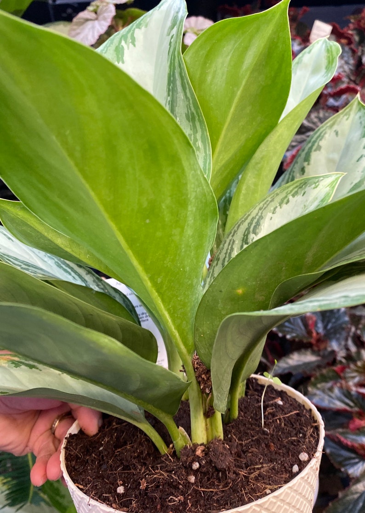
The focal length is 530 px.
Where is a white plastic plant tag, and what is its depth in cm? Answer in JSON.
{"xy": [144, 320], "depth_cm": 37.7}
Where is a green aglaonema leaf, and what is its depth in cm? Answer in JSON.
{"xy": [289, 123], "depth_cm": 28.3}
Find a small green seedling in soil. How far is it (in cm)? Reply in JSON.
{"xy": [274, 381], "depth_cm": 35.3}
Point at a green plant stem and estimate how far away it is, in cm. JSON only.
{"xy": [192, 391], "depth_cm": 28.7}
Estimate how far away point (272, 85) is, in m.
0.286
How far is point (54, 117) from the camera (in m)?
0.200
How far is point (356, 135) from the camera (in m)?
0.306
